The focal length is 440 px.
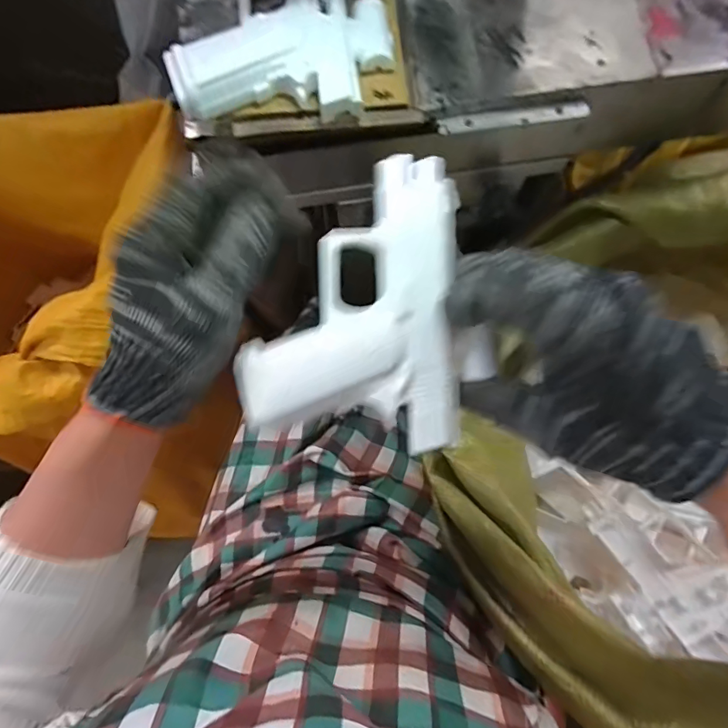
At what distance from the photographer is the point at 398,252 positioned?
21.7 centimetres

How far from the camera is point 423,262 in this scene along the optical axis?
215 mm

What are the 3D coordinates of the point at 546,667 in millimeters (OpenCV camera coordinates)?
(131, 220, 317)

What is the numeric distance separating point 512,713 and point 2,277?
2.908 ft

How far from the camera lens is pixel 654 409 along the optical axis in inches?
6.42

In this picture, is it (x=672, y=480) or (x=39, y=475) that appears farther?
(x=39, y=475)

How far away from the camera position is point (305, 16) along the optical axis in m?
0.260

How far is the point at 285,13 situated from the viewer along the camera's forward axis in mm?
262

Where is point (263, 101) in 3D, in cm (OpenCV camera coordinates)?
(-6.0, -15.6, 26.1)

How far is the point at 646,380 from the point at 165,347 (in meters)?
0.196

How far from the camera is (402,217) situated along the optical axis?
8.67 inches

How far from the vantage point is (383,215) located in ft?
0.721

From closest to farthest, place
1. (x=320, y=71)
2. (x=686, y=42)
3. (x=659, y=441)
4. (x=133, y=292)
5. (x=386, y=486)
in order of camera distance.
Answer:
(x=659, y=441) → (x=133, y=292) → (x=320, y=71) → (x=686, y=42) → (x=386, y=486)

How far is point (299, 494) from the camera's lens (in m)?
0.471

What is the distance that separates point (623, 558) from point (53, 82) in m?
1.692

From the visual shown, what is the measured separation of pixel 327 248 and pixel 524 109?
0.173m

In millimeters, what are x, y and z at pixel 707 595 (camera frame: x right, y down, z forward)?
(275, 186, 352)

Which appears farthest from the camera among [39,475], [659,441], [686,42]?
[686,42]

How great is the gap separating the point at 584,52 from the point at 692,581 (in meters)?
0.410

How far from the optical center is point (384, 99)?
267 mm

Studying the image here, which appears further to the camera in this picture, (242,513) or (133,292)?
(242,513)

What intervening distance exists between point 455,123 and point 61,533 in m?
0.329

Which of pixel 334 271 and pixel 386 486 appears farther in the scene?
pixel 386 486
